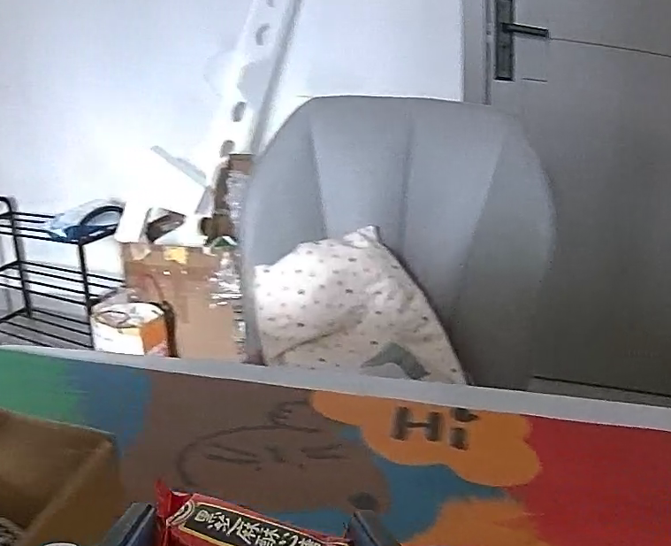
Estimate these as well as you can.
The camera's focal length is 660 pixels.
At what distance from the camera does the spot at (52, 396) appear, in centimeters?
About 44.8cm
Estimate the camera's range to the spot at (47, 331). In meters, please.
About 2.166m
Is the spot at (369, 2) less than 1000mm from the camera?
No
